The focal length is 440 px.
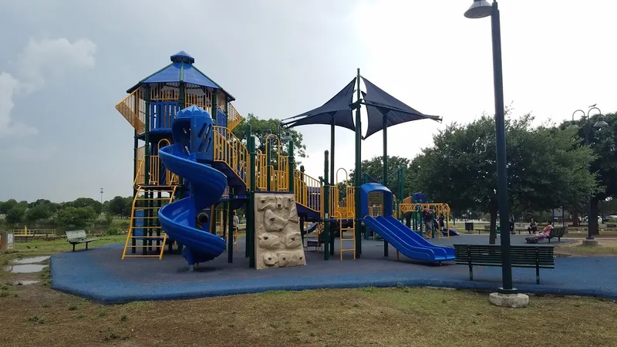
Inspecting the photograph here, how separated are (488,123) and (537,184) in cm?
305

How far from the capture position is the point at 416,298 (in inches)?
335

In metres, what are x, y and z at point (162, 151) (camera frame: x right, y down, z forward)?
(-4.25, -0.64, 12.79)

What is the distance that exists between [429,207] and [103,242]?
827 inches

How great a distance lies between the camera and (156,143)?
18656mm

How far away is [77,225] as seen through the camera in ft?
132

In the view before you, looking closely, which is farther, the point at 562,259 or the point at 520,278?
the point at 562,259

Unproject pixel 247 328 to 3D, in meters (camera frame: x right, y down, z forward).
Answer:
(-0.88, 2.26, 6.41)

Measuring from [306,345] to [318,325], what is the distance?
33.9 inches

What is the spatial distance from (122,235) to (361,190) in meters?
25.7

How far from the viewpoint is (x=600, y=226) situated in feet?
162

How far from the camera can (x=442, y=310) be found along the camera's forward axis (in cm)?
755

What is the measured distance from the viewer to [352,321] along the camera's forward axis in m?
6.77

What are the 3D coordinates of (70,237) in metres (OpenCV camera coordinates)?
(-10.34, 2.80, 19.12)

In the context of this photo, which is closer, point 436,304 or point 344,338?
point 344,338

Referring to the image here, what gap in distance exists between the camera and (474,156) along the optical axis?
57.1ft

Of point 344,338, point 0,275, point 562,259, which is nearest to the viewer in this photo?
point 344,338

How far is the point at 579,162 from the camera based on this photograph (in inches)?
707

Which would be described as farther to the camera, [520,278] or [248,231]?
[248,231]

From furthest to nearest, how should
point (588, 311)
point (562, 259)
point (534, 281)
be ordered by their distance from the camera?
1. point (562, 259)
2. point (534, 281)
3. point (588, 311)

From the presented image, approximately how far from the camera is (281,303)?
7.86 meters

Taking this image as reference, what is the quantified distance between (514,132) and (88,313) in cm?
1586

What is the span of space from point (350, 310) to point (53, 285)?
6.82 m
